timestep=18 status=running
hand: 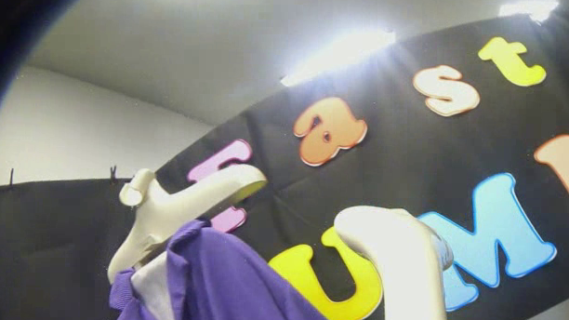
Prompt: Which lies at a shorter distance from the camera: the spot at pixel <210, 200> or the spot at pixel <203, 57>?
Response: the spot at pixel <210, 200>

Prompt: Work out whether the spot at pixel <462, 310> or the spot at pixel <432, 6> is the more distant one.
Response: the spot at pixel <432, 6>

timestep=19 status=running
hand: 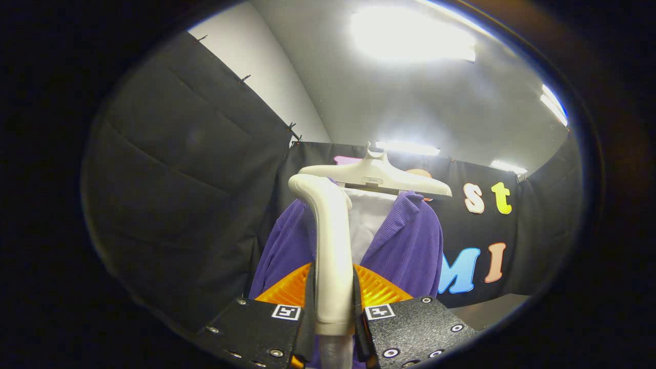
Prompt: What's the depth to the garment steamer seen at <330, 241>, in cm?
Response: 12.7 centimetres

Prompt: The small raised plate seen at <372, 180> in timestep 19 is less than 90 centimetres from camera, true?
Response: yes

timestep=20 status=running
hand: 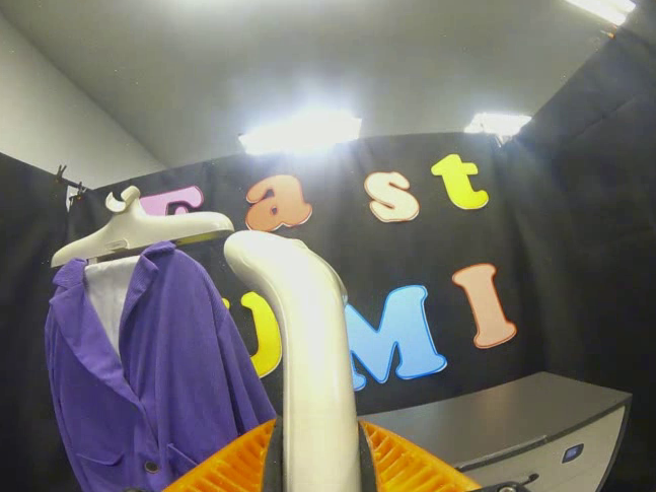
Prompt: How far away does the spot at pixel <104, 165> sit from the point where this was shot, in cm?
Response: 228.9 centimetres

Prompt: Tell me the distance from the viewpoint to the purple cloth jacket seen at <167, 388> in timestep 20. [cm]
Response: 37.6 centimetres

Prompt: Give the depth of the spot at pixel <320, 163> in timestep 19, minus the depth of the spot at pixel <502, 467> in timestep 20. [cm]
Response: 85.7 centimetres

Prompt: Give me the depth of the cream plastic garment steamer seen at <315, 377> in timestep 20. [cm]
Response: 12.2 centimetres

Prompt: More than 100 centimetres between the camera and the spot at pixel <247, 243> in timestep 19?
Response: no

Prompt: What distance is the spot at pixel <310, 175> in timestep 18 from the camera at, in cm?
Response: 91.8 centimetres

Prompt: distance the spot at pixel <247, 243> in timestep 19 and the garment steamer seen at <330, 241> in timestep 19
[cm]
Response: 80.0 centimetres

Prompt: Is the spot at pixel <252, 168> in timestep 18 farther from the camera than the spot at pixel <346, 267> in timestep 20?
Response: no

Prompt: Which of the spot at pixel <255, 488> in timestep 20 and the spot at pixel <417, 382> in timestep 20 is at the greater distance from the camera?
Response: the spot at pixel <417, 382> in timestep 20

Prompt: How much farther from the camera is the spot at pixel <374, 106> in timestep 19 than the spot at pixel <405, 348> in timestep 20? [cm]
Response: 145.4 centimetres

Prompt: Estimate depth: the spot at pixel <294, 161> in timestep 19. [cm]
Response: 121.6 centimetres

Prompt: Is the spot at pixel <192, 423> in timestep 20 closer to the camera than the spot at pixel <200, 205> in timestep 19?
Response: yes

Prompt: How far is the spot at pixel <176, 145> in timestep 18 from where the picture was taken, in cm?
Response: 296.5 centimetres

